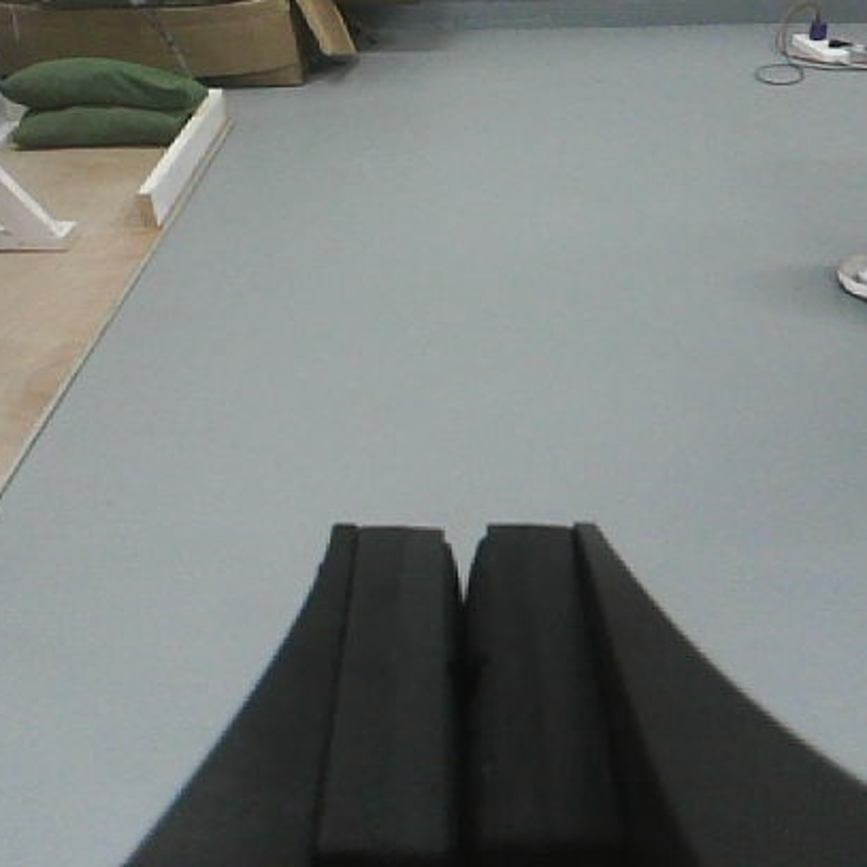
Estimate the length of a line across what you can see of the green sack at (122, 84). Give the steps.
Real size ~ 48.5 cm
Endpoints: (1, 83), (203, 85)
Size in the image = sqrt((203 - 1)**2 + (85 - 83)**2) = 202 px
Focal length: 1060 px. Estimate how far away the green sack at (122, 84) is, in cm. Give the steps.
Distance = focal length * real size / size in the image = 1060 * 48.5 / 202 = 254.5 cm
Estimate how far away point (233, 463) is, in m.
1.593
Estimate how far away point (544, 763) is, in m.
0.099
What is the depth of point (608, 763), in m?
0.100
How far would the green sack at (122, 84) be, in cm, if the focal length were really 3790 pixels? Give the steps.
Distance = focal length * real size / size in the image = 3790 * 48.5 / 202 = 910.0 cm
